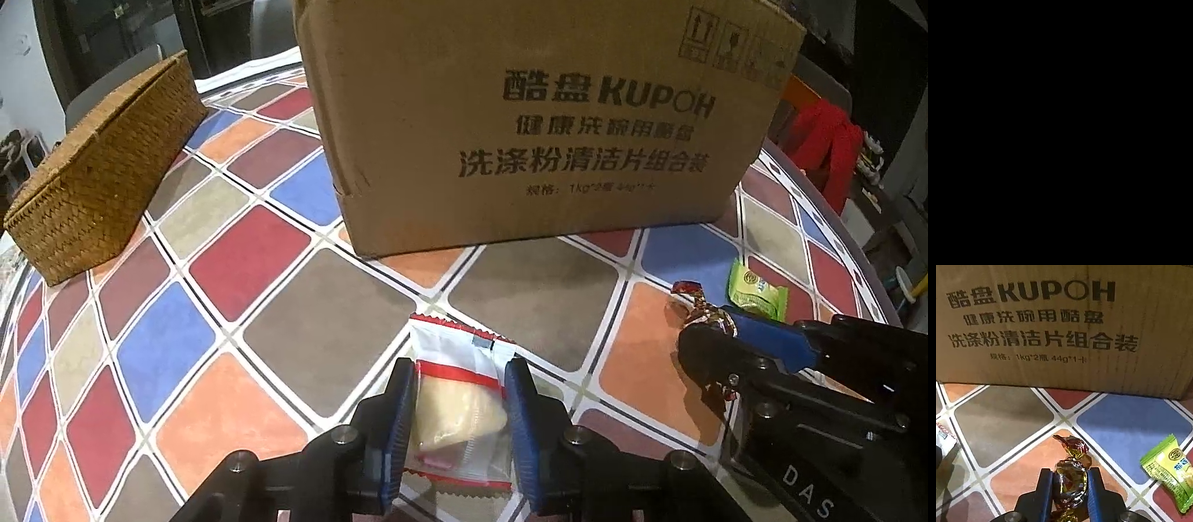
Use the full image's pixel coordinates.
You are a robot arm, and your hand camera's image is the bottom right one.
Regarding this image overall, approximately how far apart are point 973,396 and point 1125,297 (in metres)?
0.15

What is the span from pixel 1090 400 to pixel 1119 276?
99mm

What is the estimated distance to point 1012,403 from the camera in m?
0.18

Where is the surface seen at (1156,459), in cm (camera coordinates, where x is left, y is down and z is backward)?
(-5.9, 4.1, -12.9)

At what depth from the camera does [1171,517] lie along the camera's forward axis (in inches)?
4.33

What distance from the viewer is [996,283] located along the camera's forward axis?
0.11 meters

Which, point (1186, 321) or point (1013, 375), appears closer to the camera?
point (1186, 321)

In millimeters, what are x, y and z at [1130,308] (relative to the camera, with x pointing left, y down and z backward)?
(-35, -47, -112)

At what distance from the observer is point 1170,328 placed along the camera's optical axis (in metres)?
0.12

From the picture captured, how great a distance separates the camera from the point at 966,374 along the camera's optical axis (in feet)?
0.61

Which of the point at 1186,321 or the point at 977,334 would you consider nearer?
the point at 1186,321

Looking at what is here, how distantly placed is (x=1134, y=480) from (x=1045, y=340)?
107 mm

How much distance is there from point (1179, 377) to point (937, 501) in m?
0.20

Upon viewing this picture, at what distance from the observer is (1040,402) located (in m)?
0.18

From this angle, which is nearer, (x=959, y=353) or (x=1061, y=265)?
(x=1061, y=265)

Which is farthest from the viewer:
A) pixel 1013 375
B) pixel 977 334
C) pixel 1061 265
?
pixel 1013 375

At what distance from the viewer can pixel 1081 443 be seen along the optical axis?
0.426ft

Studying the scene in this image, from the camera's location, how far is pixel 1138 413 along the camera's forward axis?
162 mm

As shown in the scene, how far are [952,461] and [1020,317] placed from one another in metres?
0.11

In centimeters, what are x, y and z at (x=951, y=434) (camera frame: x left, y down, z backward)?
(9.3, 3.2, -16.4)

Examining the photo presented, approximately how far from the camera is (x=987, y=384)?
0.19 metres

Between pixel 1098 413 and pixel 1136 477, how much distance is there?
5.6 centimetres

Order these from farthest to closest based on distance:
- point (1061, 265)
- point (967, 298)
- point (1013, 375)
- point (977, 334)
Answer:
1. point (1013, 375)
2. point (977, 334)
3. point (967, 298)
4. point (1061, 265)
